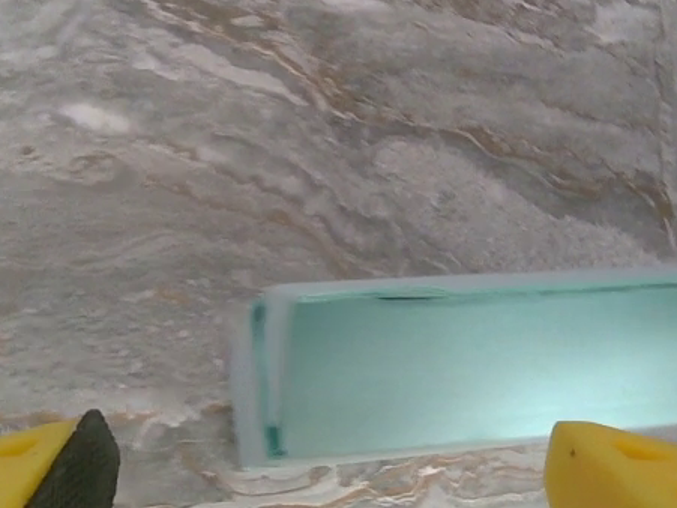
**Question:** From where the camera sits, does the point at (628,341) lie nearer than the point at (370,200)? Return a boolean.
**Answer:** true

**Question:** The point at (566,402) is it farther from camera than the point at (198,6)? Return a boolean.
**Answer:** false

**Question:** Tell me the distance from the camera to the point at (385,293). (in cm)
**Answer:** 15.6 cm

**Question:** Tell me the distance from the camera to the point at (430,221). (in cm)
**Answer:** 29.0 cm

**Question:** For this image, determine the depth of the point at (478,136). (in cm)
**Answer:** 31.4 cm

